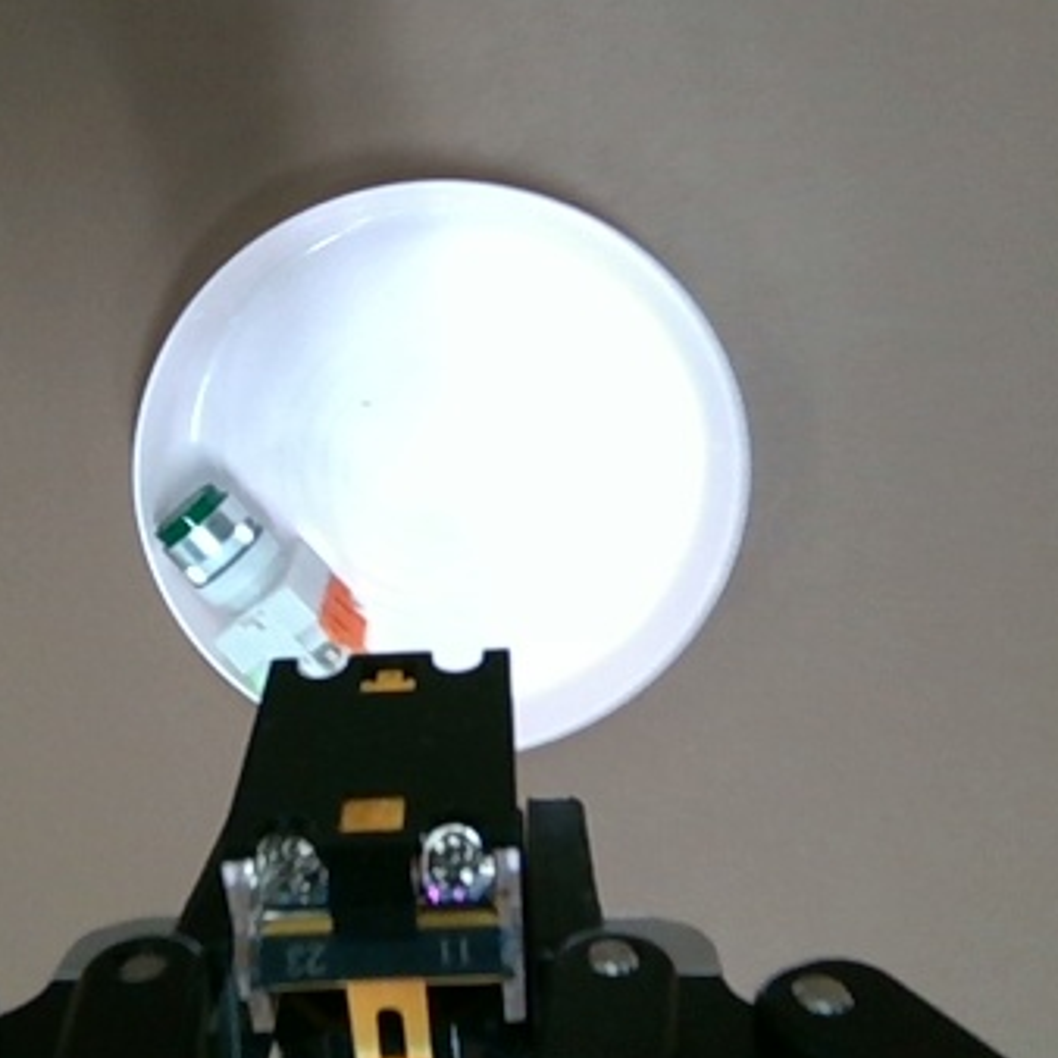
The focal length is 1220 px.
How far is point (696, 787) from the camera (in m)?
0.419
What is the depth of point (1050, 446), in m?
0.390
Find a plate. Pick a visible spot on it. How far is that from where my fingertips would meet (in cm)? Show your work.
Where the fingertips would meet: at (406, 862), depth ≈ 16.4 cm
Plate: at (461, 392), depth ≈ 37.3 cm
Forward = object depth − fingertip depth = 37.3 − 16.4 = 20.9 cm
Right of the fingertips ≈ 0.3 cm
Down from the fingertips ≈ -6.9 cm
Distance = √(forward² + right² + down²) = √(20.9² + 0.3² + (-6.9)²) = 22.0 cm
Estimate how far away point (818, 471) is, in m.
0.389
